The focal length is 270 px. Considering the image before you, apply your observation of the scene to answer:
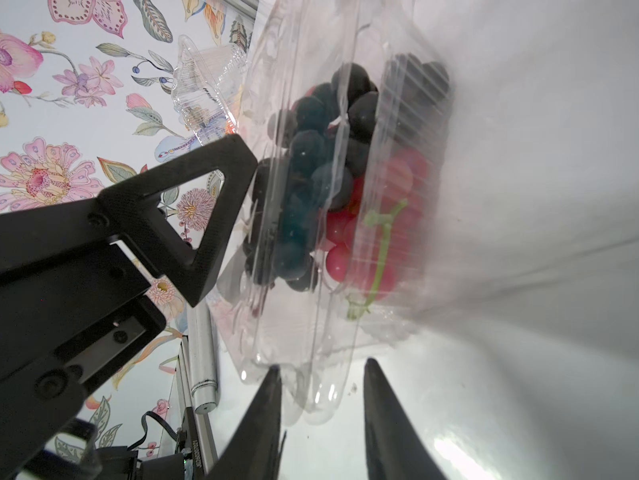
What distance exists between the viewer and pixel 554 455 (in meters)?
0.084

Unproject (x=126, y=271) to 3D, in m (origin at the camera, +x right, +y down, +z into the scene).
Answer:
(-0.090, 0.014, 0.126)

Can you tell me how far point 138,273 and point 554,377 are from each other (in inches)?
6.70

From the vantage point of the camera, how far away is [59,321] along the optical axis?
0.300 feet

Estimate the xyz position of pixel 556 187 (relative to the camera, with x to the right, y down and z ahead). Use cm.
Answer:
(7.9, -1.6, 8.9)

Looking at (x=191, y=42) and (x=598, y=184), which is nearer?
(x=598, y=184)

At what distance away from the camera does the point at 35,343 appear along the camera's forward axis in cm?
8.3

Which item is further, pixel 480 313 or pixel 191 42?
pixel 191 42

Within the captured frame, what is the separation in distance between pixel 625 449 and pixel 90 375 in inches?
6.43

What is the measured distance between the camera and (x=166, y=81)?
22.22 inches

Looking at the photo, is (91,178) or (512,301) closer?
(512,301)

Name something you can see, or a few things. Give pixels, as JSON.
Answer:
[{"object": "clear container", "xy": [309, 316]}]

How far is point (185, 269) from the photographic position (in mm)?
128

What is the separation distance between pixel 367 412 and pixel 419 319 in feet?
0.174

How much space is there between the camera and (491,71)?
0.113 m

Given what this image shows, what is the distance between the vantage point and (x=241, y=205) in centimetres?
11.5

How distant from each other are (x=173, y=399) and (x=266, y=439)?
0.630 m

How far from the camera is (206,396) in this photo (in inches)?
13.71
